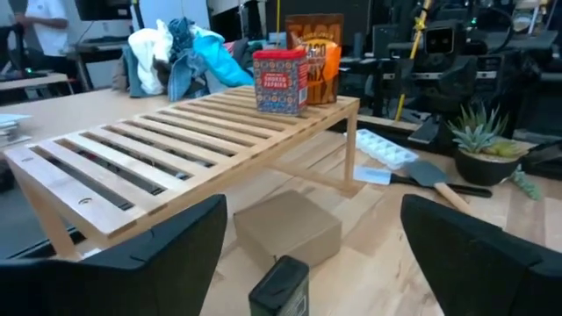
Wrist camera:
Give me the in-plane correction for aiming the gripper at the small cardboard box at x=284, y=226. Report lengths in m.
0.011 m left, 0.153 m down.
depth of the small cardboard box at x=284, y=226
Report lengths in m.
About 0.375 m.
